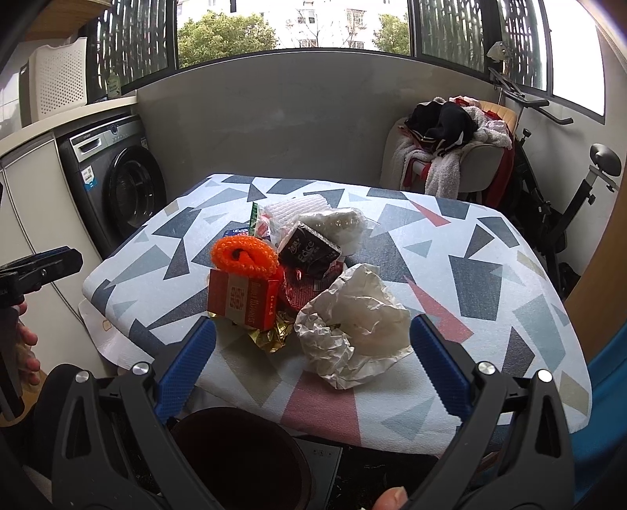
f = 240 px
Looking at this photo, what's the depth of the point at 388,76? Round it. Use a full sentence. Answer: The point at 388,76 lies at roughly 102 centimeters from the camera.
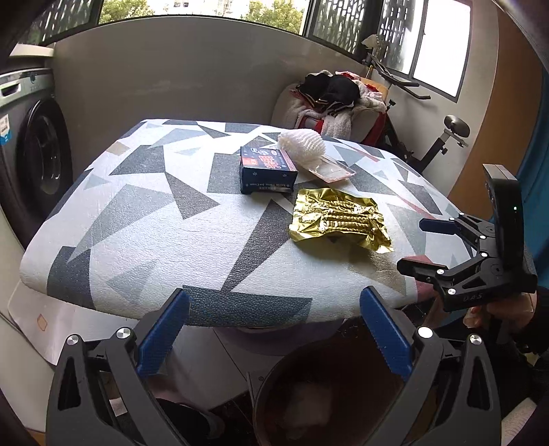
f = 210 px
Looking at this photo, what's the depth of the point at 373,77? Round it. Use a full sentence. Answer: The point at 373,77 lies at roughly 140 centimeters from the camera.
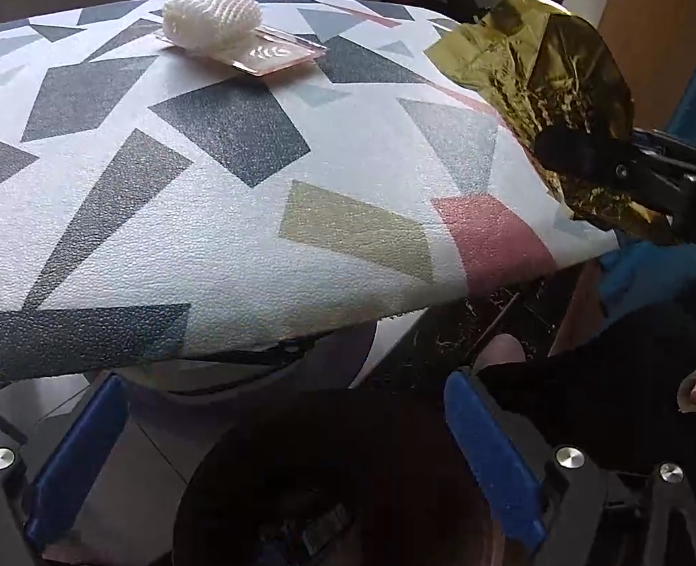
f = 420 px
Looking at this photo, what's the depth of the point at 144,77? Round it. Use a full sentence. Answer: The point at 144,77 lies at roughly 30 centimeters from the camera.
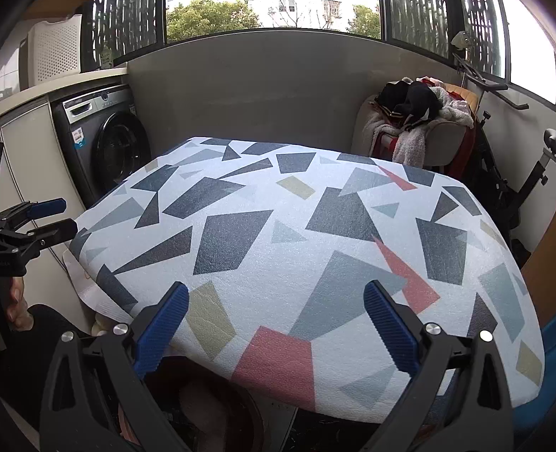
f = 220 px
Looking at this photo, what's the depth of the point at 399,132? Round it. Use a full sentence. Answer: The point at 399,132 lies at roughly 90 centimeters from the camera.
